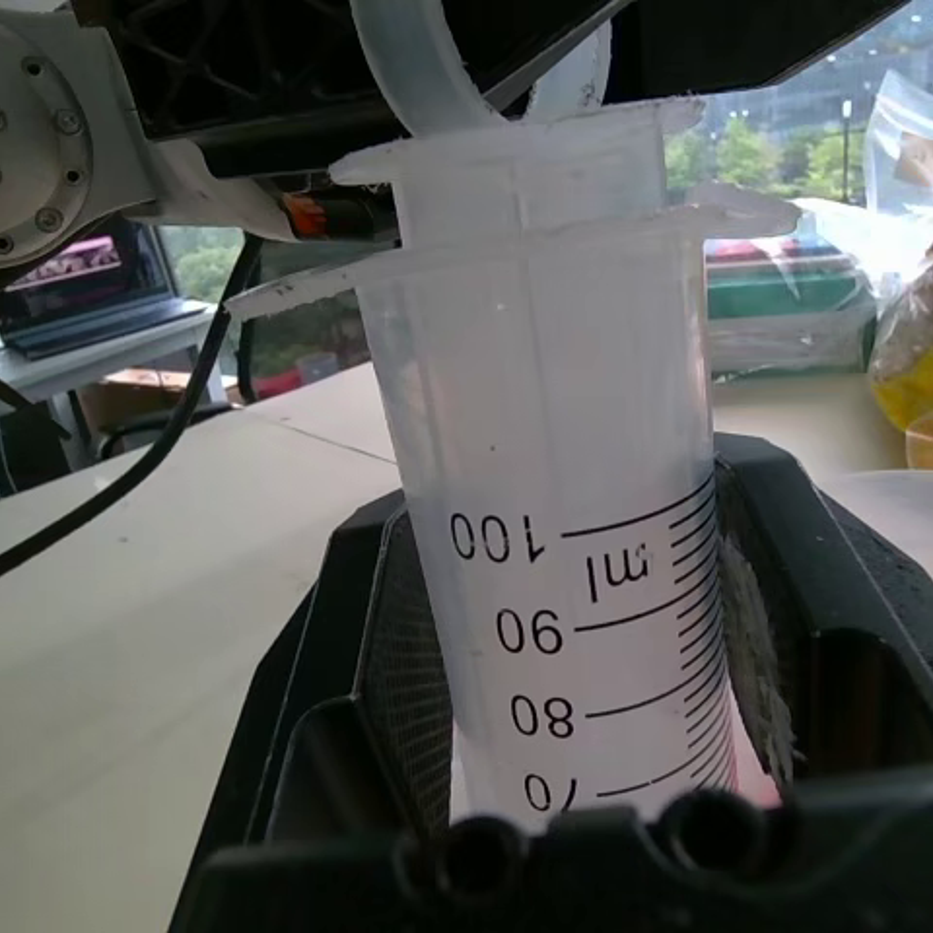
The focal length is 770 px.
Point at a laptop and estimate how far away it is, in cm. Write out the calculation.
Position in the image: (105, 290)
Opposite edges: (22, 353), (164, 260)
Size in pixels = sqrt((164 - 22)^2 + (353 - 260)^2) = 170 px
Physical size ≈ 21.9 cm
Depth = focal length * physical size / size in pixels = 770 * 21.9 / 170 = 99.2 cm
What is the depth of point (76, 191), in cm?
19.3
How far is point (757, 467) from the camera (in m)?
0.082
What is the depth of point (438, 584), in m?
0.082
